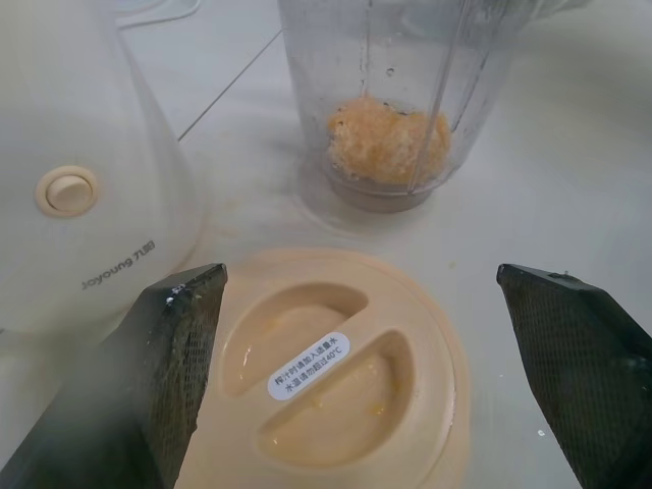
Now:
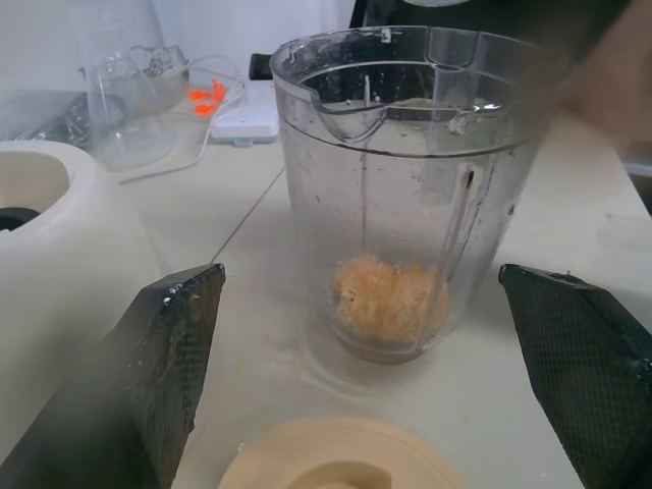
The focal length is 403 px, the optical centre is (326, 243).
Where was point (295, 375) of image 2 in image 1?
[286, 217]
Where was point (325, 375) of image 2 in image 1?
[316, 219]
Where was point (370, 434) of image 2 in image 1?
[353, 264]
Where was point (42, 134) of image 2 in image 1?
out of view
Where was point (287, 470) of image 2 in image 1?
[268, 287]
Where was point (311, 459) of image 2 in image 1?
[292, 281]
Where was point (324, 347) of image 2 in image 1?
[317, 195]
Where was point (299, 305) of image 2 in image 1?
[295, 155]
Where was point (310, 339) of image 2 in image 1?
[303, 187]
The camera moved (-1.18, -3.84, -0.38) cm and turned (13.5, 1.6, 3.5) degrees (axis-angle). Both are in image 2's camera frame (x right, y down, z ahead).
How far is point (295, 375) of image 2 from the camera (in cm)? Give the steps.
Match in image 1: (286, 217)
Lens distortion: small
Corrected for the turn = (286, 217) rotated by (-13.5, -1.6, -3.5) degrees = (275, 316)
Disparity in y = 316 - 375 = -59 px
Pixels from centre = 316 - 243 = 73 px
Depth = (focal length · move down - pixels from centre · move ahead) / disparity = (403 · (-3.84) - 73 · (-0.38)) / (-59) = (-1547.52 - (-27.74)) / (-59) = -1519.78 / (-59) = 25.8 cm
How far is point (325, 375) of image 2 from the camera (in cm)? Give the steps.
Match in image 1: (316, 219)
Lens distortion: small
Corrected for the turn = (316, 219) rotated by (-13.5, -1.6, -3.5) degrees = (306, 316)
Disparity in y = 316 - 375 = -59 px
Pixels from centre = 316 - 243 = 73 px
Depth = (focal length · move down - pixels from centre · move ahead) / disparity = (403 · (-3.84) - 73 · (-0.38)) / (-59) = (-1547.52 - (-27.74)) / (-59) = -1519.78 / (-59) = 25.8 cm
